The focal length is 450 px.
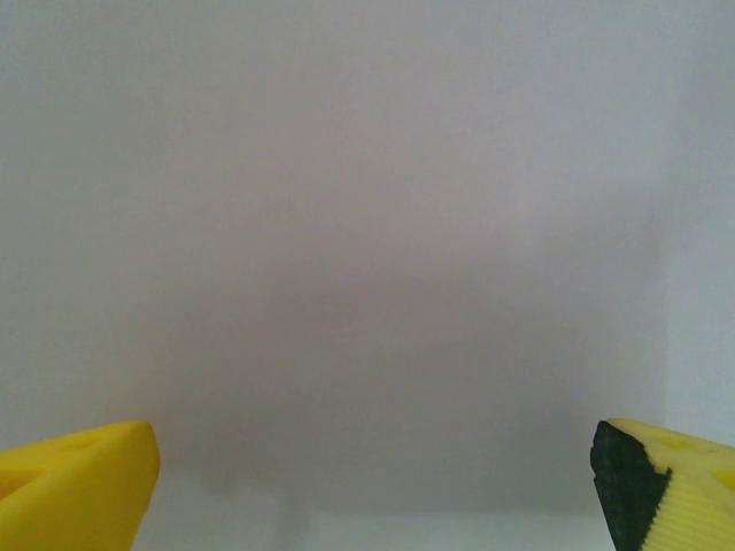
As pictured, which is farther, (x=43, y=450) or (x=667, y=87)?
(x=667, y=87)

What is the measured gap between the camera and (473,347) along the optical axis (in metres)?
0.104

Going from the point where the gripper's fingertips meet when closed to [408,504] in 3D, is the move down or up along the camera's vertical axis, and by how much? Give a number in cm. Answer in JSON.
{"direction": "down", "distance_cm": 1.8}

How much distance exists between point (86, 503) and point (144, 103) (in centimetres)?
8.2

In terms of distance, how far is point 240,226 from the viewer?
4.04 inches

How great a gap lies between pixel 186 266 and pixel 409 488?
0.073m

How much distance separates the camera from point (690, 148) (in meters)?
0.103

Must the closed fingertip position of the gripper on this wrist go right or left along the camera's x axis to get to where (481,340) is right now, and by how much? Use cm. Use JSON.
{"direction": "right", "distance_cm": 2.6}

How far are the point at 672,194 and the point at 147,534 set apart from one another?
14.5 centimetres

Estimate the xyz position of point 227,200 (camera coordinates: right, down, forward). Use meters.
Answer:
(-0.030, -0.017, 0.103)

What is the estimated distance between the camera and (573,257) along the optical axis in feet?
0.340

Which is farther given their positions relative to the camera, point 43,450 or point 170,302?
point 170,302

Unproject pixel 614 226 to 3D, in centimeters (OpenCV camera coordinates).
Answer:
(5.8, -1.2, 10.4)

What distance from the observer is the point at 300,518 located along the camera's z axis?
0.105 metres

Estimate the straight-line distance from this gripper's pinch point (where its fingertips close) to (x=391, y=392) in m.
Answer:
0.014

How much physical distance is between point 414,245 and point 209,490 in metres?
0.074

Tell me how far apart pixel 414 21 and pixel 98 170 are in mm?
79

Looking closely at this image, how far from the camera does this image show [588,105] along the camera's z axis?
0.103 meters

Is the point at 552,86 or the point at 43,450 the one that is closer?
the point at 43,450

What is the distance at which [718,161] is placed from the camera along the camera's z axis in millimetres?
104

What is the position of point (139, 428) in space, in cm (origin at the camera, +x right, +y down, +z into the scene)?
(-4.6, 3.1, 9.2)

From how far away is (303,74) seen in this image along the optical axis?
0.102m

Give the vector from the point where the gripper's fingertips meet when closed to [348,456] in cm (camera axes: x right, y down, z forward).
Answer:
(-0.4, 0.7, 1.1)

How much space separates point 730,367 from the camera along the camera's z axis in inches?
4.13

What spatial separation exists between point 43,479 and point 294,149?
7.7cm
